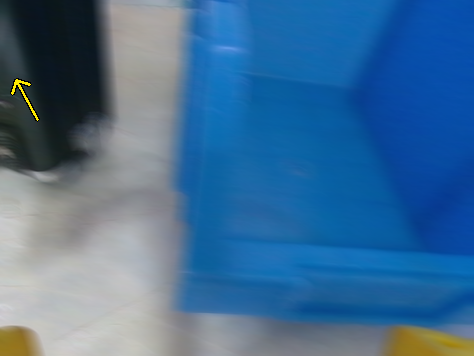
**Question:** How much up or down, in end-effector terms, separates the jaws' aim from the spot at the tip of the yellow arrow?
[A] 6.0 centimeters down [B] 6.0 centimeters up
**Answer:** [B] 6.0 centimeters up

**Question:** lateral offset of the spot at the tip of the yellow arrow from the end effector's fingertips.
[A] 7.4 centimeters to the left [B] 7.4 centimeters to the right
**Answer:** [A] 7.4 centimeters to the left

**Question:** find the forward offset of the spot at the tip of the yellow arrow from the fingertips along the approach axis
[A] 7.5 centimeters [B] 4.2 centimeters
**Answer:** [A] 7.5 centimeters

